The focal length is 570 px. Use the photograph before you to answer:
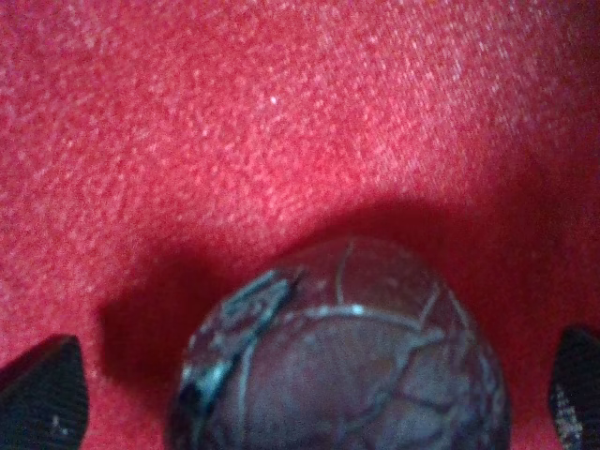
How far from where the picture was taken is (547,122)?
0.405 ft

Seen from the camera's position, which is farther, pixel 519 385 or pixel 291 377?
pixel 519 385

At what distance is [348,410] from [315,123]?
6.2cm

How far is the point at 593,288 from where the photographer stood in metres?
0.140

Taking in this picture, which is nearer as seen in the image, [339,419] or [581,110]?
[339,419]

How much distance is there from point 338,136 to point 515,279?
5.5 centimetres

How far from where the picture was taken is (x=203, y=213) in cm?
12.7

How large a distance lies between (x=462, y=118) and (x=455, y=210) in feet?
0.067

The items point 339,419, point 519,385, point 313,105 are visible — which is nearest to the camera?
point 339,419

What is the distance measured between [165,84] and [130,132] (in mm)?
13

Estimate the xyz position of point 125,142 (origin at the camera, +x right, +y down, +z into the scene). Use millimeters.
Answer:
(-37, -17, 122)

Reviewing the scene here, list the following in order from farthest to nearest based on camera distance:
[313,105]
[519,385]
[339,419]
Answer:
[519,385], [313,105], [339,419]

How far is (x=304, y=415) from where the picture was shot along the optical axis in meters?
0.083

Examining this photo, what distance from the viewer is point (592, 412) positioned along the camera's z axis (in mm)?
100

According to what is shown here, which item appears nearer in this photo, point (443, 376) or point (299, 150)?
point (443, 376)

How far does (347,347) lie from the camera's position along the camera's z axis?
0.282ft

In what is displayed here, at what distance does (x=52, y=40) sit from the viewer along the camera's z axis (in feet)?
0.379

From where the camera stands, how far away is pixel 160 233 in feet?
0.421

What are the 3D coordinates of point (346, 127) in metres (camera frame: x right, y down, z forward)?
(0.010, -0.020, 0.122)

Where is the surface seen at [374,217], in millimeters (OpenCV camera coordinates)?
(17, -1, 129)

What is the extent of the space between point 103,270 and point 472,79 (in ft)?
0.299

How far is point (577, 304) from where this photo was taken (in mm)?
141
